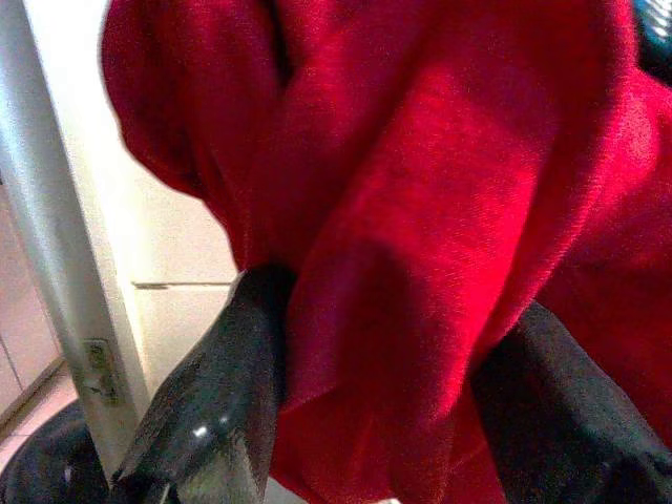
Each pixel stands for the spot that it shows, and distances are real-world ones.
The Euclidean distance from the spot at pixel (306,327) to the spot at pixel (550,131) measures 0.049 m.
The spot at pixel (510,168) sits 0.062 m from the camera.
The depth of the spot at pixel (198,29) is 0.075 m.
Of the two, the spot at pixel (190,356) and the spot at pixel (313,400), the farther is the spot at pixel (313,400).
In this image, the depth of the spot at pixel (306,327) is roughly 0.074 m.
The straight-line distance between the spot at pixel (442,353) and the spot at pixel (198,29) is 0.069 m.
